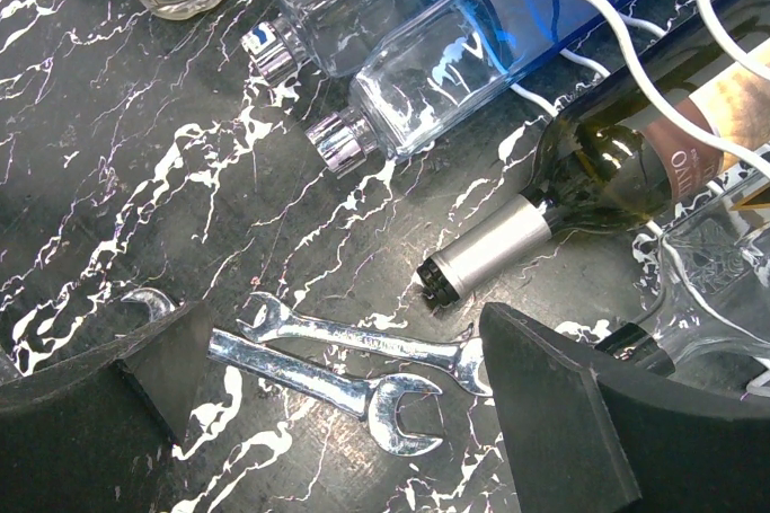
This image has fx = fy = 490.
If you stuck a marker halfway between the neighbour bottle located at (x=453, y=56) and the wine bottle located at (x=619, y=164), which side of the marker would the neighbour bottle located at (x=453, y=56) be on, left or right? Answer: left
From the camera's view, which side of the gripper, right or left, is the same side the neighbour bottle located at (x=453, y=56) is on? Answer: right
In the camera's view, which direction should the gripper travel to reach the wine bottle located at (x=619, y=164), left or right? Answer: right
